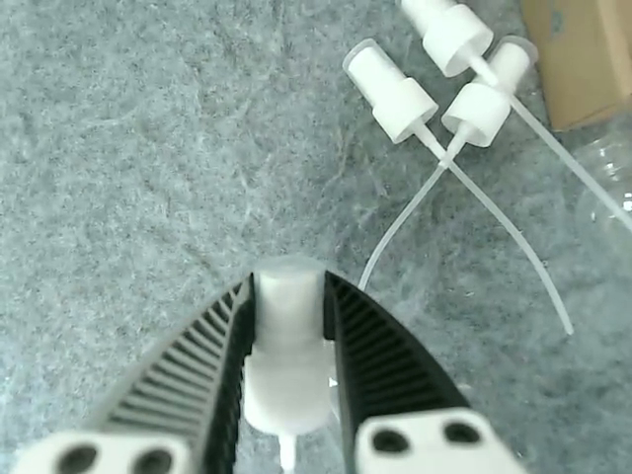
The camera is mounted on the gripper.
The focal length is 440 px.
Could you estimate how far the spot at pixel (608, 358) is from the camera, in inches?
7.5

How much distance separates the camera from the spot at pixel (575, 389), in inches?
7.5

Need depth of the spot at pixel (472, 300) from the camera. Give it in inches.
7.8

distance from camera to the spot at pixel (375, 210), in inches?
8.0

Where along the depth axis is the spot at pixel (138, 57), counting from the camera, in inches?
8.1

